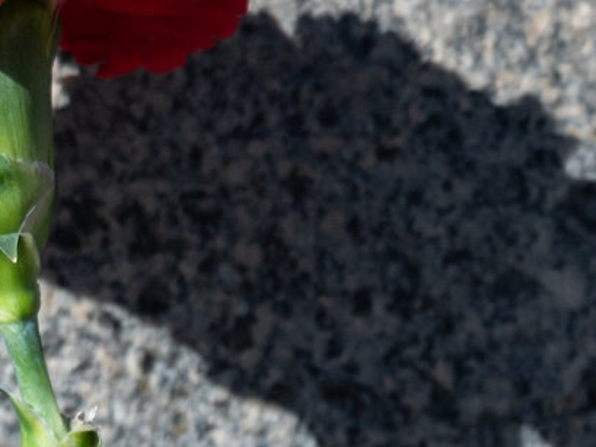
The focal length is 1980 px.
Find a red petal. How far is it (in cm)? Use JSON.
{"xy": [156, 18], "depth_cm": 21.8}
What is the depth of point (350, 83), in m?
0.26
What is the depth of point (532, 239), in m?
0.26
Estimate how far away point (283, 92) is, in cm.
26.2
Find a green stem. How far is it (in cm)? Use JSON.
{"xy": [34, 373], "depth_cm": 20.8}
